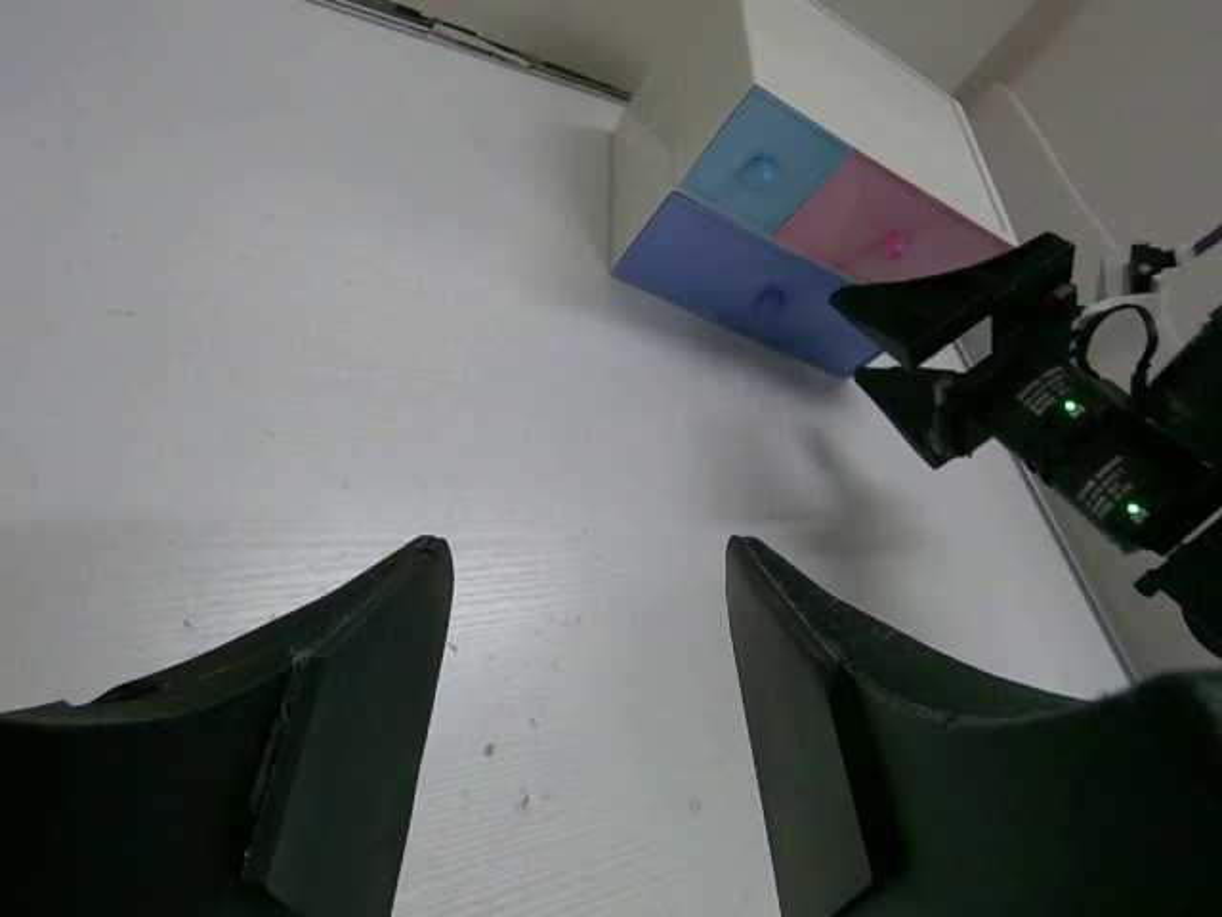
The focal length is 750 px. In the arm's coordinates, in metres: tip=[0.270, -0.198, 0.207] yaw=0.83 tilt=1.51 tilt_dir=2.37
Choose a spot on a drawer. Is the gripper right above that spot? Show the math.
Drawer: pixel (701, 262)
Spot straight below the gripper: (351, 762)
Error right in the image ≈ 0.154 m
Error up in the image ≈ 0.329 m
Image right, in the arm's axes = (cos(yaw), sin(yaw)) = (cos(0.83), sin(0.83)) = (0.675, 0.738)
Image up, in the arm's axes = (-sin(yaw), cos(yaw)) = (-0.738, 0.675)
Move = error right × image right + error up × image up = 0.154 × (0.675, 0.738) + 0.329 × (-0.738, 0.675) = (-0.139, 0.336) m
New position = tip + move = (0.270, -0.198) + (-0.139, 0.336) = (0.131, 0.138) m
Distance to move = √((-0.139)² + 0.336²) = 0.364 m
Lined up (within 0.02 m)? 0.364 ≥ 0.02, so no
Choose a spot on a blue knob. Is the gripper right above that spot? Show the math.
Blue knob: pixel (760, 170)
Spot straight below the gripper: (351, 762)
Error right in the image ≈ 0.143 m
Error up in the image ≈ 0.323 m
Image right, in the arm's axes = (cos(yaw), sin(yaw)) = (cos(0.83), sin(0.83)) = (0.675, 0.738)
Image up, in the arm's axes = (-sin(yaw), cos(yaw)) = (-0.738, 0.675)
Move = error right × image right + error up × image up = 0.143 × (0.675, 0.738) + 0.323 × (-0.738, 0.675) = (-0.142, 0.324) m
New position = tip + move = (0.270, -0.198) + (-0.142, 0.324) = (0.128, 0.126) m
Distance to move = √((-0.142)² + 0.324²) = 0.354 m
Lined up (within 0.02 m)? 0.354 ≥ 0.02, so no
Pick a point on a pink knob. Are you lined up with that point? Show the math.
Pink knob: pixel (892, 247)
Spot straight below the gripper: (351, 762)
Error right in the image ≈ 0.256 m
Error up in the image ≈ 0.328 m
Image right, in the arm's axes = (cos(yaw), sin(yaw)) = (cos(0.83), sin(0.83)) = (0.675, 0.738)
Image up, in the arm's axes = (-sin(yaw), cos(yaw)) = (-0.738, 0.675)
Move = error right × image right + error up × image up = 0.256 × (0.675, 0.738) + 0.328 × (-0.738, 0.675) = (-0.069, 0.410) m
New position = tip + move = (0.270, -0.198) + (-0.069, 0.410) = (0.201, 0.212) m
Distance to move = √((-0.069)² + 0.410²) = 0.416 m
Lined up (within 0.02 m)? 0.416 ≥ 0.02, so no
